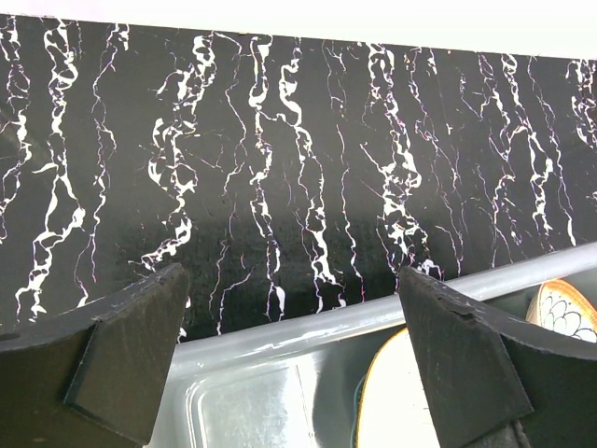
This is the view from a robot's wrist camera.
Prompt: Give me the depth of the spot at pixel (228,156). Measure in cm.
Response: 42.1 centimeters.

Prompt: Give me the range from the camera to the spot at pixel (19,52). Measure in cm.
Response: 40.2 centimeters.

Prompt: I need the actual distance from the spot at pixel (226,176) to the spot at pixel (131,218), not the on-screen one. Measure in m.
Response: 0.111 meters.

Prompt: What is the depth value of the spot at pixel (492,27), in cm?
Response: 50.2 centimeters.

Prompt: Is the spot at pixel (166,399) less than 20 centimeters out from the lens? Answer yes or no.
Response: No.

